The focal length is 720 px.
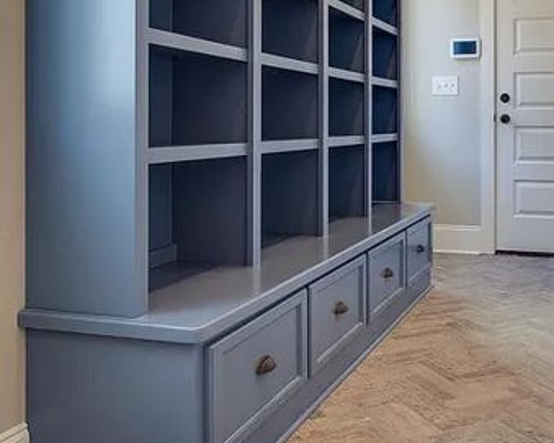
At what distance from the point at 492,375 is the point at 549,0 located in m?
2.76

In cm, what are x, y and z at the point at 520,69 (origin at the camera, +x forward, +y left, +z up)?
(427, -153, 95)

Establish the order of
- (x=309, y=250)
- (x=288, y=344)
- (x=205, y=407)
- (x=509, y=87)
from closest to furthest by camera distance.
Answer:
(x=205, y=407), (x=288, y=344), (x=309, y=250), (x=509, y=87)

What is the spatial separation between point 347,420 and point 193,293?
0.63 m

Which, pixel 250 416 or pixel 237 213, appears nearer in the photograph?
pixel 250 416

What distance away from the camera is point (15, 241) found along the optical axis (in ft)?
5.66

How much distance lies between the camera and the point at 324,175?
2.67m

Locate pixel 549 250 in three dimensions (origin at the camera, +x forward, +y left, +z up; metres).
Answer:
(4.35, -1.72, -0.19)

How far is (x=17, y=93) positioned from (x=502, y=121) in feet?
11.0

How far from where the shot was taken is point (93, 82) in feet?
5.34

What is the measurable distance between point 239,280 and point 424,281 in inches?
67.1

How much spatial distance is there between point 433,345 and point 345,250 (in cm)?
63

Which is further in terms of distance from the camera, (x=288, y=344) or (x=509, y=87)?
(x=509, y=87)

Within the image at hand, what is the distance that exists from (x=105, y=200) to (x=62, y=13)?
0.42 meters

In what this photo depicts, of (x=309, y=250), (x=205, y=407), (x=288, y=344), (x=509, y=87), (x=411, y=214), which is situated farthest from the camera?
(x=509, y=87)

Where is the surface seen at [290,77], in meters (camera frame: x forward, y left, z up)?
(2.71, -0.05, 0.55)

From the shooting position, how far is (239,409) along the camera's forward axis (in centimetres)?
174

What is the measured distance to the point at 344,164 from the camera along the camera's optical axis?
10.7 ft

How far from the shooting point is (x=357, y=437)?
200 cm

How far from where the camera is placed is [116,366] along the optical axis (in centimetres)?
165

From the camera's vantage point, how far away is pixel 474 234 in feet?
14.8

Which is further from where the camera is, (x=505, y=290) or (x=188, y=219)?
(x=505, y=290)

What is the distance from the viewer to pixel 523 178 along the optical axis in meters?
4.36
